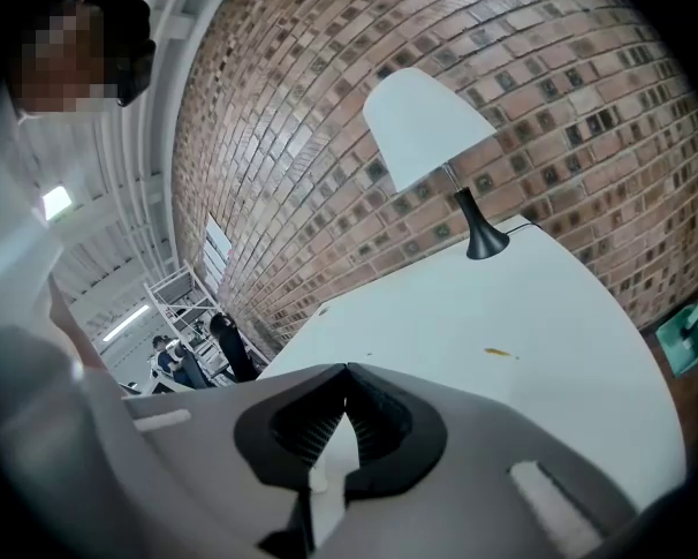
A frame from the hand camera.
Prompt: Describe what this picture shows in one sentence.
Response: A wide-angle view past a gripper shows a lamp on a white table beside a brick wall, with people and a metal rack in the background of a large room.

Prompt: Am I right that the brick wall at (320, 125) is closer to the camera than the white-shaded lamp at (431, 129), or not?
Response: no

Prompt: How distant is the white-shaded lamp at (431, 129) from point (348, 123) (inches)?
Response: about 12.4 inches

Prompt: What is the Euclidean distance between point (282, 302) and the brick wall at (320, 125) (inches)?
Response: about 36.8 inches

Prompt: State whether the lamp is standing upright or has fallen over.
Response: The lamp is standing upright.

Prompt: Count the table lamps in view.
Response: One lamp

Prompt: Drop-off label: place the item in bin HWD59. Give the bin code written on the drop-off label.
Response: HWD59

